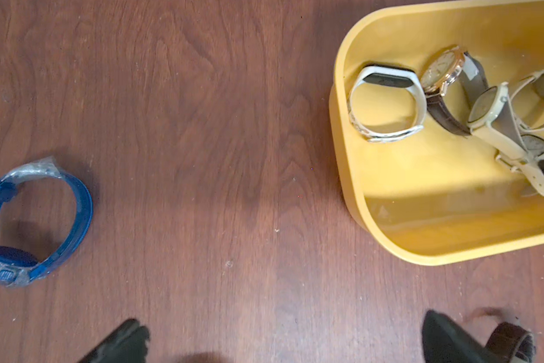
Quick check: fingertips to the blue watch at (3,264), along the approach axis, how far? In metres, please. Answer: 0.07 m.
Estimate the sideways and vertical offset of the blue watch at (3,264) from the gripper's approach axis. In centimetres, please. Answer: 18 cm to the left and 5 cm down.
